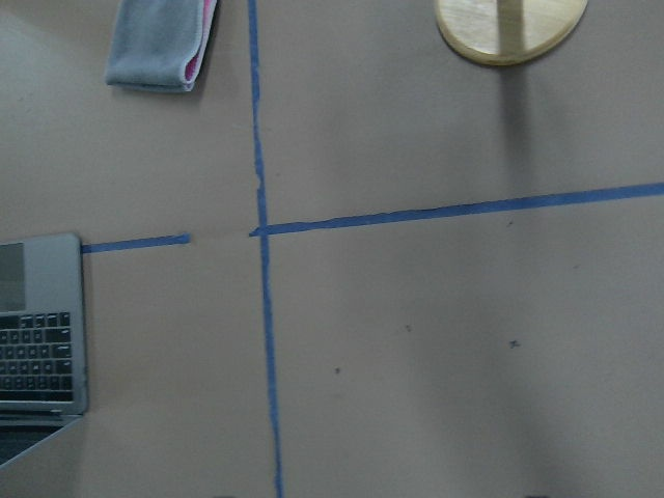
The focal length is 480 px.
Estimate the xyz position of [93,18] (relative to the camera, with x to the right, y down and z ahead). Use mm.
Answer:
(-296, -284, 592)

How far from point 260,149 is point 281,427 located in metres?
0.288

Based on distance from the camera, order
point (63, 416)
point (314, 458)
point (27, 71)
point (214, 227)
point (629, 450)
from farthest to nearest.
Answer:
point (27, 71) → point (63, 416) → point (214, 227) → point (314, 458) → point (629, 450)

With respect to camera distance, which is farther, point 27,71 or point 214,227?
point 27,71

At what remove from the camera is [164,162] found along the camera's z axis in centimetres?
54.7

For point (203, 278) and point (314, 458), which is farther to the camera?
point (203, 278)

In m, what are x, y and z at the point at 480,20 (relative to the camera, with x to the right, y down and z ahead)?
(0.135, -0.207, 0.437)

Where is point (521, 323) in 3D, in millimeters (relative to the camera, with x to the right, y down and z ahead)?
(165, 67, 421)

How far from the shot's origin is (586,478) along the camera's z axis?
1.309 ft

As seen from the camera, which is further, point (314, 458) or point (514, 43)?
point (314, 458)

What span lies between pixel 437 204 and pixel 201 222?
10.02 inches

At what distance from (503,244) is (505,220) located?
0.022 meters

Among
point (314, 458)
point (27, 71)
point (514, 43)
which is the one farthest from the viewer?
point (27, 71)

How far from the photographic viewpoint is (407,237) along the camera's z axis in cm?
45.7

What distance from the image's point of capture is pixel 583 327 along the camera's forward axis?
40.6 cm

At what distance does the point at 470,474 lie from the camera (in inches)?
16.82

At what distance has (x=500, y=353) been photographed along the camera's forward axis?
1.395 ft

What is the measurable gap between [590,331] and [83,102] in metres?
0.609

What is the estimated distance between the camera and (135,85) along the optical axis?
1.806 ft

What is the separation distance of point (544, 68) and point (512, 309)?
0.217 meters

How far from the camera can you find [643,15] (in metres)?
0.405

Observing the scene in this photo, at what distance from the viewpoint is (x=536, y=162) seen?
1.394ft

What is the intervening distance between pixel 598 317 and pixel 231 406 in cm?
36.0
